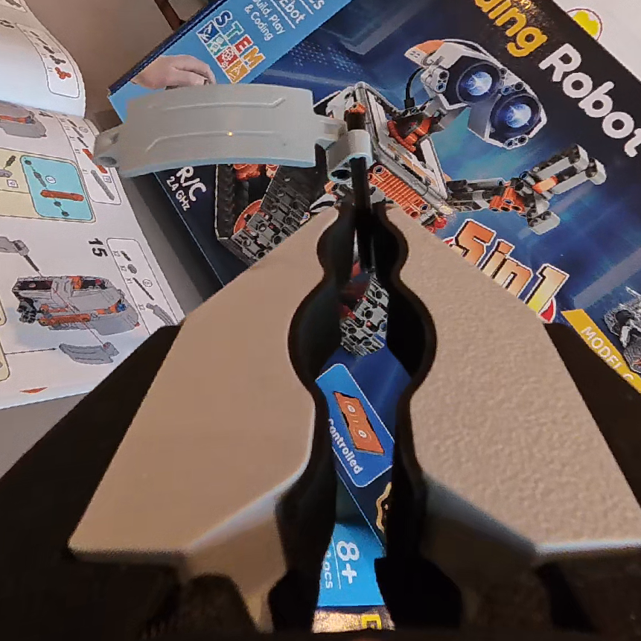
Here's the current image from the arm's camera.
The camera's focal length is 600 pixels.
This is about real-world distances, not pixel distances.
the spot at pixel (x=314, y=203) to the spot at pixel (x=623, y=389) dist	0.238 m
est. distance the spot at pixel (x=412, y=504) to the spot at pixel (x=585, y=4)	0.381 m
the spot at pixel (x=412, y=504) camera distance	0.074 m
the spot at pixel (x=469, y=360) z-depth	0.088 m
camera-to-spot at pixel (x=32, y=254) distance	0.286 m
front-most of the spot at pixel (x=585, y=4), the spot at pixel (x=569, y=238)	the spot at pixel (x=569, y=238)
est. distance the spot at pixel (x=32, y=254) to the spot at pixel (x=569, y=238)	0.244 m
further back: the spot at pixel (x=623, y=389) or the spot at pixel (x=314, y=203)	the spot at pixel (x=314, y=203)
